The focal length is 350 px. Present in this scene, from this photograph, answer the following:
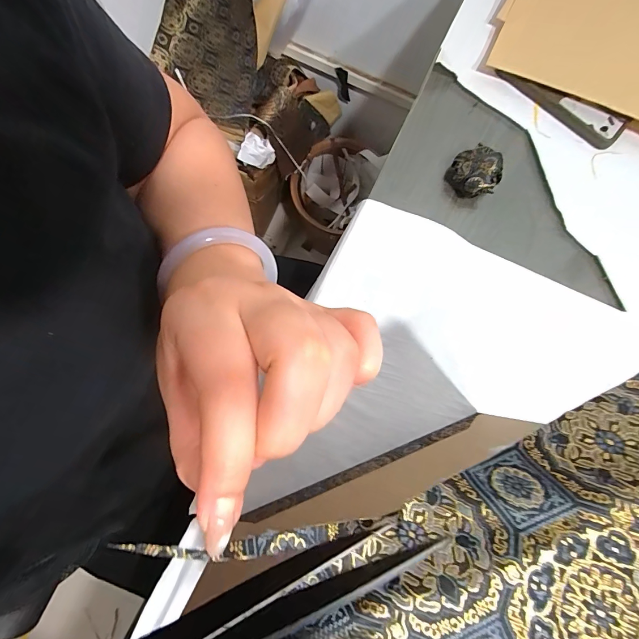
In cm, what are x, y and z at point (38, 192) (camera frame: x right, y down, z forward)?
(-13.0, -5.9, 16.1)

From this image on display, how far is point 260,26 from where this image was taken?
0.721 m

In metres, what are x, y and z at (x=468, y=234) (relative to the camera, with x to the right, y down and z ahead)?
(0.159, -0.090, 0.371)

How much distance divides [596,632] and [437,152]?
41.9 cm

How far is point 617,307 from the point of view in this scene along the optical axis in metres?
0.365

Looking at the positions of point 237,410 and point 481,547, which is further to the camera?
point 481,547

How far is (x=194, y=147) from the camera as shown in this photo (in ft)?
0.944

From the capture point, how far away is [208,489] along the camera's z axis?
0.108m

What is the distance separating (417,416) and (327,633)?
236 mm

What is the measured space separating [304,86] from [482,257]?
64.8 cm

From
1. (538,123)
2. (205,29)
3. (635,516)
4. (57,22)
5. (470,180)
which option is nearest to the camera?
(635,516)

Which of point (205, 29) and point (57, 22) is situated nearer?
point (57, 22)

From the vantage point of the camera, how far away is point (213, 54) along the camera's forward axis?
726mm

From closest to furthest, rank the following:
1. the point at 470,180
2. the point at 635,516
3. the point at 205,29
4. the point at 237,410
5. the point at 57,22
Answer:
the point at 237,410, the point at 635,516, the point at 57,22, the point at 470,180, the point at 205,29

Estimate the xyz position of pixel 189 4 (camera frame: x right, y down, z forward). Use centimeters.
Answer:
(-27.2, -66.0, 72.8)

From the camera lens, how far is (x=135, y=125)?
0.231 meters

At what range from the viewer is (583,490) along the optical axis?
0.447 ft

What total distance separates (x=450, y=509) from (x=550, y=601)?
1.67 inches

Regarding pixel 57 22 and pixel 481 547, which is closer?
pixel 481 547

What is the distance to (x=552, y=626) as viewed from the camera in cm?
12.4

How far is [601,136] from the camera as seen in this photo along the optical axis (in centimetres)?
39.0

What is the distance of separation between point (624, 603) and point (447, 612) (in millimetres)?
65

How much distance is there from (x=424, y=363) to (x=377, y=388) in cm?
5.3
